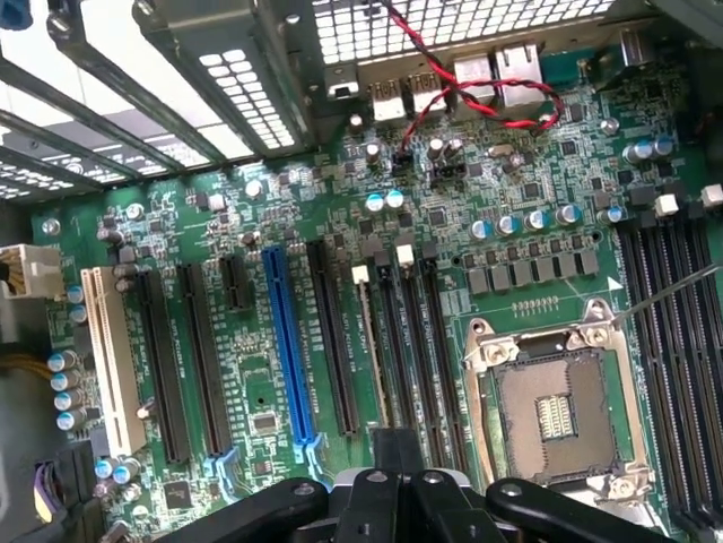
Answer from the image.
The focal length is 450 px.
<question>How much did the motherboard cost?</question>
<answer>Can't tell from the photo</answer>
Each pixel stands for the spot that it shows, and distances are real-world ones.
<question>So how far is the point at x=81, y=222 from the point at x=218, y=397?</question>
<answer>approx 10.8 cm</answer>
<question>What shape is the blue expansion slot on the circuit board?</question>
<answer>Long and narrow</answer>
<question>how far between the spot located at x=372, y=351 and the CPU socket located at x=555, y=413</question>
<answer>I get 9.1 cm.</answer>
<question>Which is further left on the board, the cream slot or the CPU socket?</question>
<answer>The cream slot</answer>
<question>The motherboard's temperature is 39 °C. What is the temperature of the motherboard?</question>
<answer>39 °C</answer>
